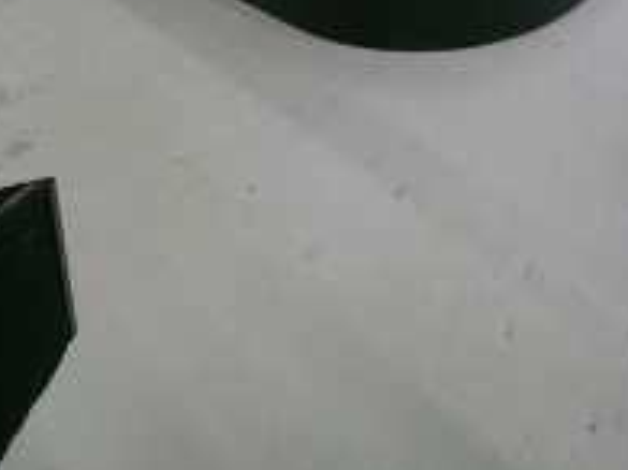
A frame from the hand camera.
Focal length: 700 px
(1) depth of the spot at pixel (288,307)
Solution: 17.9 cm
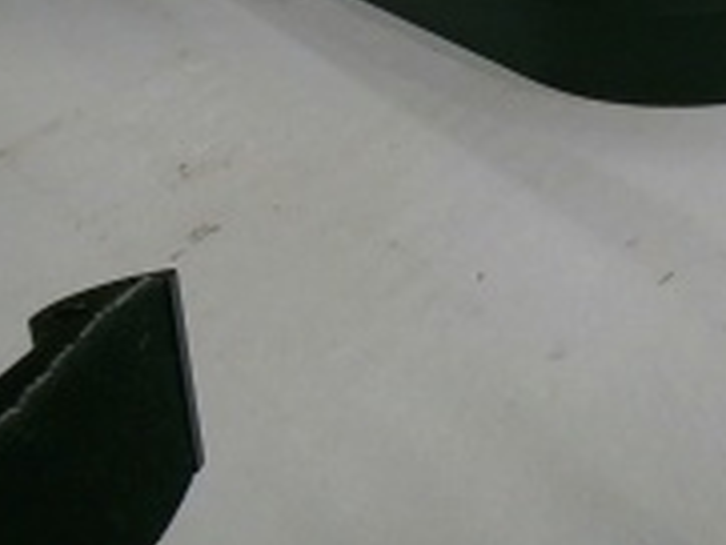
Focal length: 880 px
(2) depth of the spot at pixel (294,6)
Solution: 33.8 cm
